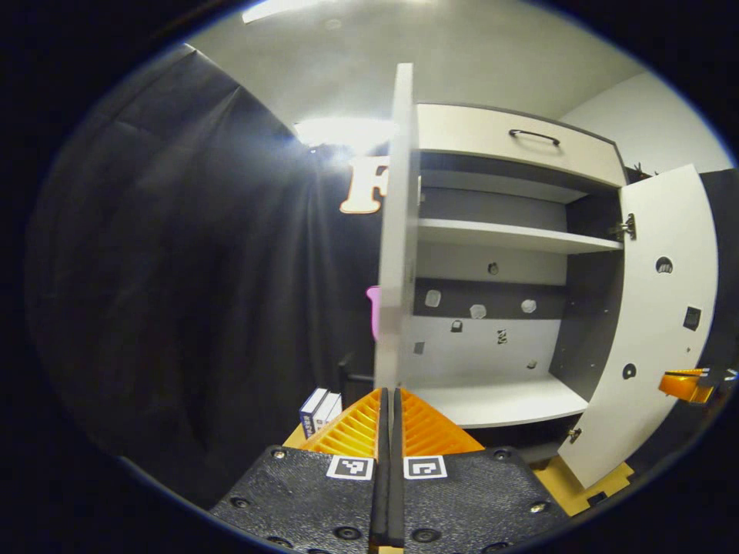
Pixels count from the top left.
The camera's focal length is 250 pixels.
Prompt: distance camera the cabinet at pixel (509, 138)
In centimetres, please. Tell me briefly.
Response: The cabinet at pixel (509, 138) sits about 17.1 cm away.

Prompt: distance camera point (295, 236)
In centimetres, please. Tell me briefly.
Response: Point (295, 236) sits about 47.1 cm away.

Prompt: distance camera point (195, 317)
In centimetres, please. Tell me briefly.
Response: Point (195, 317) sits about 33.9 cm away.

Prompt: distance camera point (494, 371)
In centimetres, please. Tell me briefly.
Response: Point (494, 371) sits about 28.5 cm away.

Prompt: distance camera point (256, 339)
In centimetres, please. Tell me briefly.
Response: Point (256, 339) sits about 41.9 cm away.

